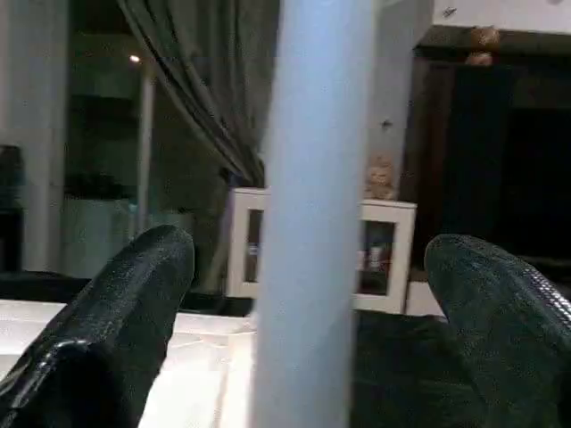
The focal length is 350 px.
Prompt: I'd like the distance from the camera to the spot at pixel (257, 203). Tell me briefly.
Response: Around 123 centimeters.

